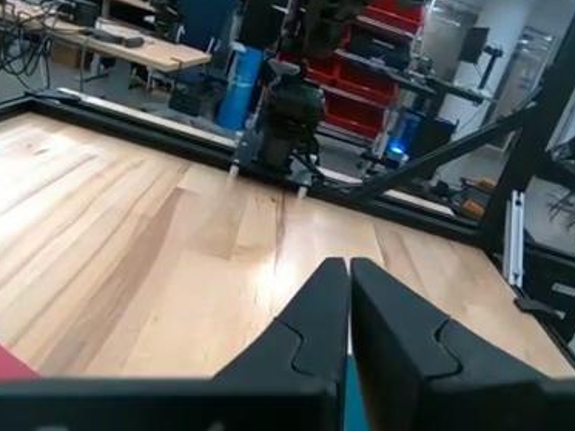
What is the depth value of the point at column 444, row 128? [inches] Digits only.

170.4

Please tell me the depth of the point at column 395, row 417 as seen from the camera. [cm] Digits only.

7.5

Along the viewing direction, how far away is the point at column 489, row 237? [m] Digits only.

0.797

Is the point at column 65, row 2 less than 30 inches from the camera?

No.

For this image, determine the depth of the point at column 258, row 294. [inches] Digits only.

18.7

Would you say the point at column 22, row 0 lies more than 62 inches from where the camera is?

Yes.

